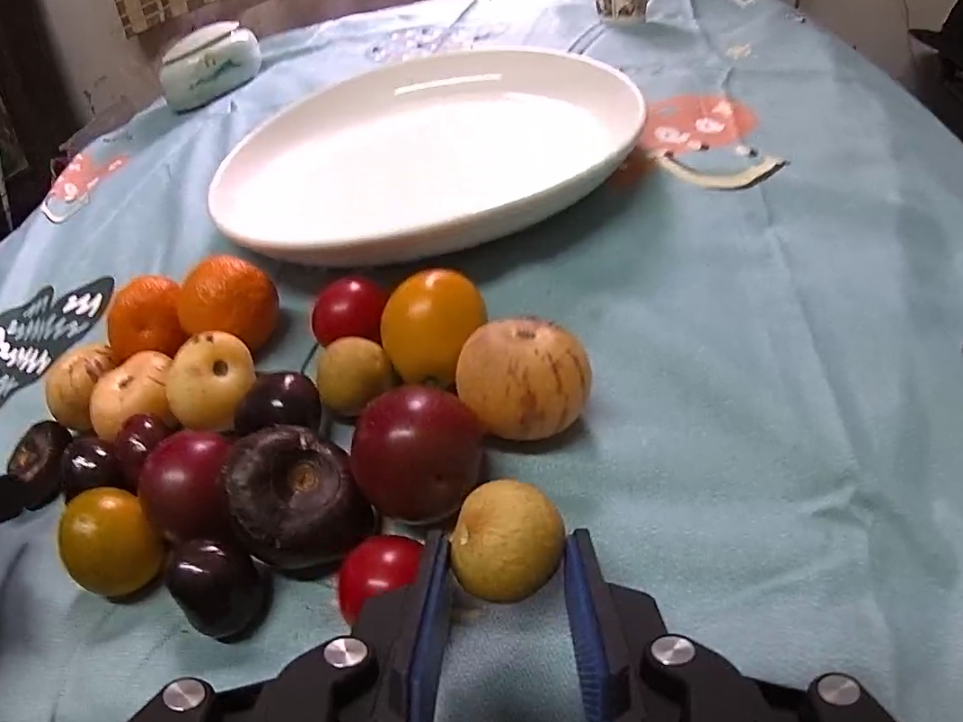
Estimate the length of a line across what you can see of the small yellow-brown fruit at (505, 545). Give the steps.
Real span ≈ 2.7 cm
Edge pixels: (487, 602), (526, 483)
Apparent span = √((526 − 487)² + (602 − 483)²) = 125 px
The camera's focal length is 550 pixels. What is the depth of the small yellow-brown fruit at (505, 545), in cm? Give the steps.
Depth = focal length × real span / apparent span = 550 × 2.7 / 125 = 11.9 cm
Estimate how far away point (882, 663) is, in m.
0.111
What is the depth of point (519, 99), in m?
0.334
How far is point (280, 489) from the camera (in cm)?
14.8
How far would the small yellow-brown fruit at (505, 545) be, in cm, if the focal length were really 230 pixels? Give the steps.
Depth = focal length × real span / apparent span = 230 × 2.7 / 125 = 5.0 cm
